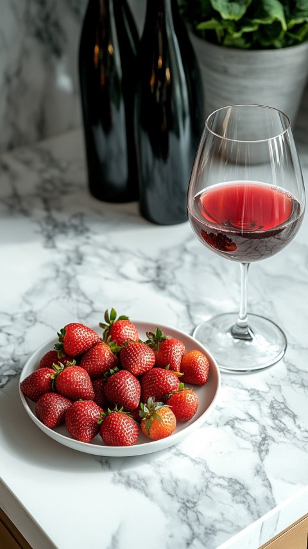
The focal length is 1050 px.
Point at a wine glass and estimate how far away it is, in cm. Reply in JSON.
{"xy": [245, 218], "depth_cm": 84.9}
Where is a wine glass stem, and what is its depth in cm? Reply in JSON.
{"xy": [242, 314], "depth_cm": 93.8}
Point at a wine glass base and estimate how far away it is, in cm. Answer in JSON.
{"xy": [242, 346], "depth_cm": 94.1}
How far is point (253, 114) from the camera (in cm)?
87.4
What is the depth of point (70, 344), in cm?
87.3
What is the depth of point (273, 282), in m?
1.024
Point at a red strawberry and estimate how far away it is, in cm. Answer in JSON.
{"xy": [76, 339], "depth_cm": 87.3}
